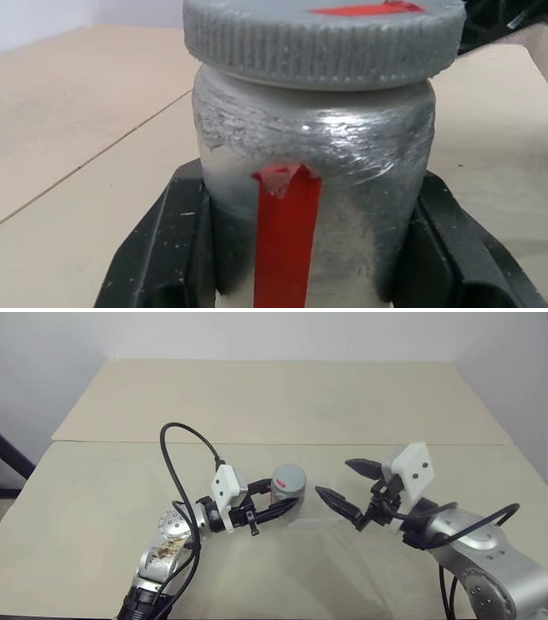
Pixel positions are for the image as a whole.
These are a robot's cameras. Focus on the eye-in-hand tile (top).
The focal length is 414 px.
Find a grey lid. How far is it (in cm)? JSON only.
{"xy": [323, 25], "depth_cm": 5.3}
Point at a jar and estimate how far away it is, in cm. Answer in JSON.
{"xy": [313, 205], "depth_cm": 6.2}
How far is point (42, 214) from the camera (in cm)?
26.3
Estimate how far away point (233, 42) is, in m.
0.057
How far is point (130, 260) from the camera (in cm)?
6.2
